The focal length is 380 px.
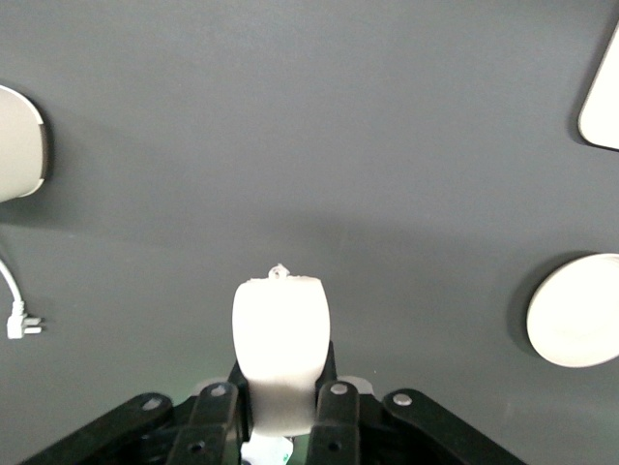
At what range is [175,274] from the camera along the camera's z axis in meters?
0.547

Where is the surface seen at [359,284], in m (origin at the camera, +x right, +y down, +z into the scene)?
(0.070, 0.072, 0.565)

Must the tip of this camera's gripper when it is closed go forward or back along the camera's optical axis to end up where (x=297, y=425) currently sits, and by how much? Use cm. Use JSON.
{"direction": "back", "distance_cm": 2.3}

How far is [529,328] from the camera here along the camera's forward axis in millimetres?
575

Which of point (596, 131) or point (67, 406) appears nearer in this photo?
point (596, 131)

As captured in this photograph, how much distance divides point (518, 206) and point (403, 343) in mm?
270

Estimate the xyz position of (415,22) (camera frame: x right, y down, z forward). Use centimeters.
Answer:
(12.4, -25.6, 44.7)

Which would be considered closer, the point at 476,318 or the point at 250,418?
the point at 250,418

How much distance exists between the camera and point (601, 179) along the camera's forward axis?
20.61 inches

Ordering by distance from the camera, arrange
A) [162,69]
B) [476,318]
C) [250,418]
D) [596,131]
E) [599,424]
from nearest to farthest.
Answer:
1. [250,418]
2. [162,69]
3. [596,131]
4. [476,318]
5. [599,424]

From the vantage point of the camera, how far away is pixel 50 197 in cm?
50.1

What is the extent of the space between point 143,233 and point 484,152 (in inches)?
18.96

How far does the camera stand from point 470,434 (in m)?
0.095

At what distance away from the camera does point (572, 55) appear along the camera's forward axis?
466 millimetres

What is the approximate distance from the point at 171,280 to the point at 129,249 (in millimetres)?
73

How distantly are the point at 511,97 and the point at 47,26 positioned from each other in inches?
22.44

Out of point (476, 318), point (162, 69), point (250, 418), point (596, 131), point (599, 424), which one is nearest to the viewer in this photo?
point (250, 418)

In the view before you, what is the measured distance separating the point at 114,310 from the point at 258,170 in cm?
30.9

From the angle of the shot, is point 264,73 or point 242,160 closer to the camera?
point 264,73

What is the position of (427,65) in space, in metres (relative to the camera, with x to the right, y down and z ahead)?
(0.142, -0.213, 0.463)

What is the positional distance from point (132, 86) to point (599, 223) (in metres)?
0.671

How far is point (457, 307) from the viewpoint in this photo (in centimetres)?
58.6

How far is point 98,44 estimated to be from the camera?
441mm

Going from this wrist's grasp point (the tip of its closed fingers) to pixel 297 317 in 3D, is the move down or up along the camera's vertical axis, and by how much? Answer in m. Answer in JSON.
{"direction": "up", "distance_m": 0.032}

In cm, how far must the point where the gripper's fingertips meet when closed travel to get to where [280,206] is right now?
37.0

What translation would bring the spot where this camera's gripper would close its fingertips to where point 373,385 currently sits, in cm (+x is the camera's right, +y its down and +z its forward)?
(11.4, 18.8, 46.6)

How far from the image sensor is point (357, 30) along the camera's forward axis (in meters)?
0.447
